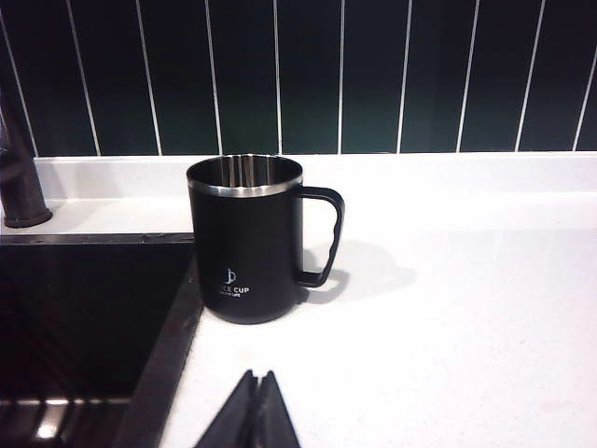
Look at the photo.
the matte black mug at [249, 240] depth (from camera) - 29 cm
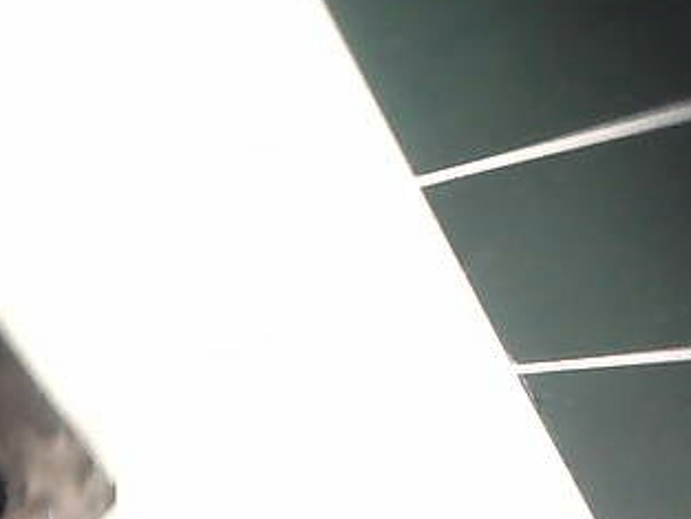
the point at [528, 266] depth (from camera) - 33 cm
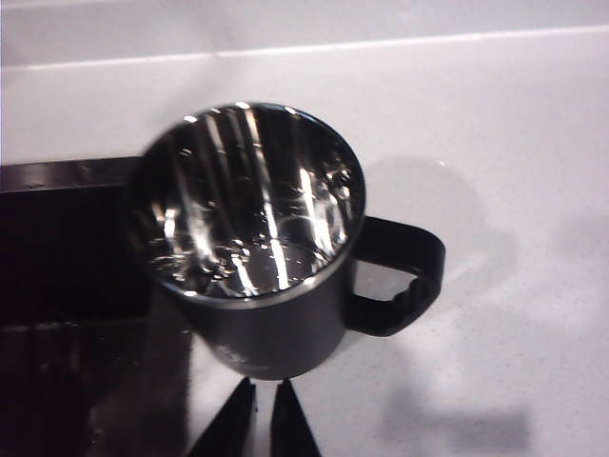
the point at [562, 300] depth (from camera) - 24 cm
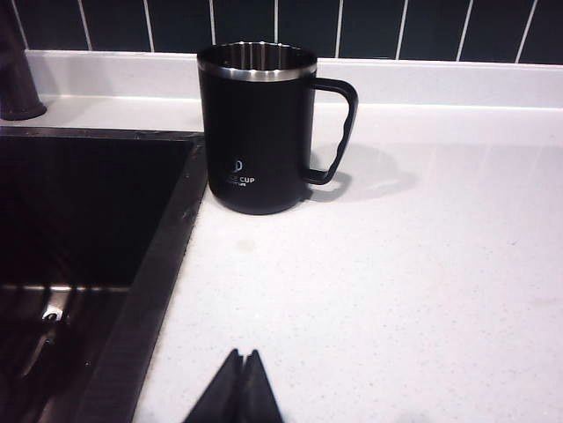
the white speckled countertop at [396, 265] depth (from camera) - 27 cm
